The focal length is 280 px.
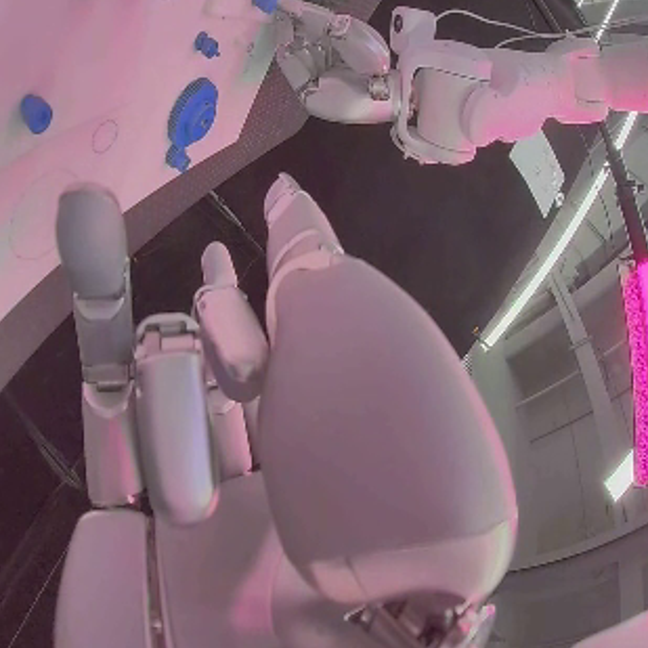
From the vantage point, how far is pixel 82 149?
133mm

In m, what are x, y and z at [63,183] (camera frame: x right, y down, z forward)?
(-0.176, -0.074, 0.132)

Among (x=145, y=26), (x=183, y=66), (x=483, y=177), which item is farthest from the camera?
(x=483, y=177)

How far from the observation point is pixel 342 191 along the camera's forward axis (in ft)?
3.120

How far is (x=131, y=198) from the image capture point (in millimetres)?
225

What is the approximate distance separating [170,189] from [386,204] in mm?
804

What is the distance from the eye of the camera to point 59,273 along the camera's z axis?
0.186 m

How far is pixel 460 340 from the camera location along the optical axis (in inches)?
44.50

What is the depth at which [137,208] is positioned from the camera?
25.2 centimetres

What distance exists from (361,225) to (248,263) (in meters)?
0.423

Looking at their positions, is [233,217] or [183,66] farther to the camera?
[233,217]

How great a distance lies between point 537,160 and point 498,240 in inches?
12.63

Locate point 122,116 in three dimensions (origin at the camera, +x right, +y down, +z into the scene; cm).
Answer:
(-14.5, -12.0, 15.0)

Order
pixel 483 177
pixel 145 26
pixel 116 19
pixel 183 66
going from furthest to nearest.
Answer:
pixel 483 177 > pixel 183 66 > pixel 145 26 > pixel 116 19

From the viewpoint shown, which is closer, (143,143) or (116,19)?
(116,19)

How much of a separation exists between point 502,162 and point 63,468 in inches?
61.95

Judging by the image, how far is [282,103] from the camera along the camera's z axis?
18.34 inches

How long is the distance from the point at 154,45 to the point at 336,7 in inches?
13.95

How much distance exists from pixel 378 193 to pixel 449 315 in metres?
0.486

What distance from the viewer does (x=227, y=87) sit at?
260 mm

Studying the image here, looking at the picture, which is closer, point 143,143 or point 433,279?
point 143,143

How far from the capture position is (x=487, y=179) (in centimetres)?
89.2

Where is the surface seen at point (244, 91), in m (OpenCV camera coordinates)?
(-0.098, -0.236, 0.301)
